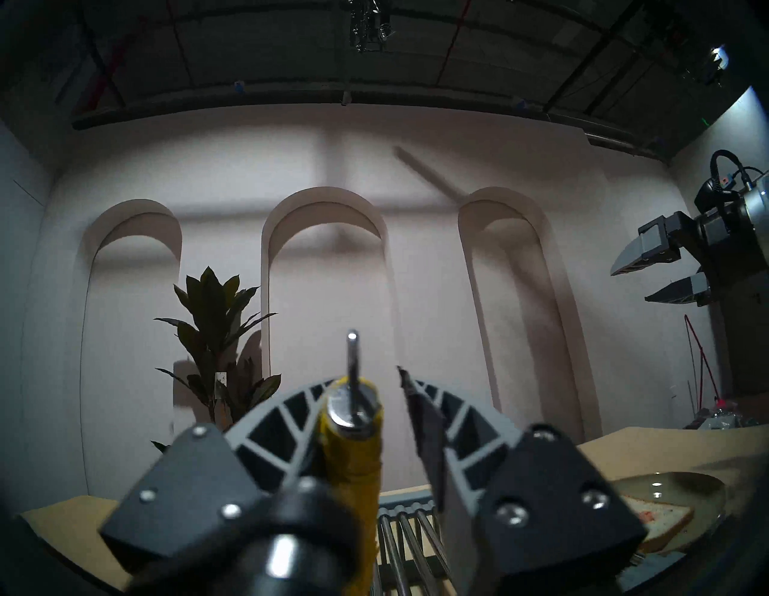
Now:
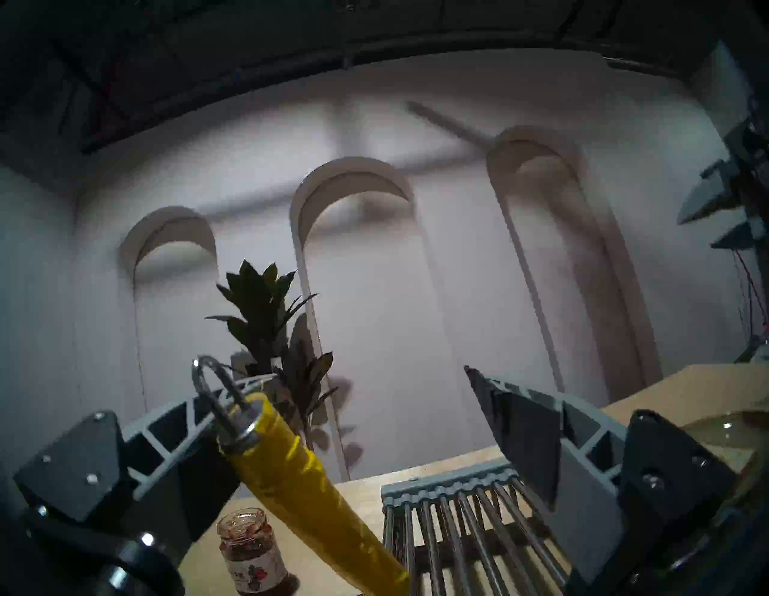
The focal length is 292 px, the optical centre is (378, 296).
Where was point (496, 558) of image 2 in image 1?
[413, 588]
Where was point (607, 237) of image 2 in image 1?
[561, 301]
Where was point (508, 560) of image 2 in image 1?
[425, 591]
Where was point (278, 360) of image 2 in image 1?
[223, 374]
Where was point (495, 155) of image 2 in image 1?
[467, 210]
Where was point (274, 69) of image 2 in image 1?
[276, 89]
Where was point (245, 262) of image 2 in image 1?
[208, 269]
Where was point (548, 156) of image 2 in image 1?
[516, 219]
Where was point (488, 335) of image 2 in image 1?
[438, 379]
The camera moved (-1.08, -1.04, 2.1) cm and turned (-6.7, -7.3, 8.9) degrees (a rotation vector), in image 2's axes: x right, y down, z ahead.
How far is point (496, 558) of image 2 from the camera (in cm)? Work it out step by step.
Match in image 1: (413, 588)
Lens distortion: too large to triangulate
Depth ≈ 23.9 cm
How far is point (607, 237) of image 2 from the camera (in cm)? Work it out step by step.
Match in image 1: (561, 301)
Lens distortion: too large to triangulate
Depth ≈ 185.7 cm
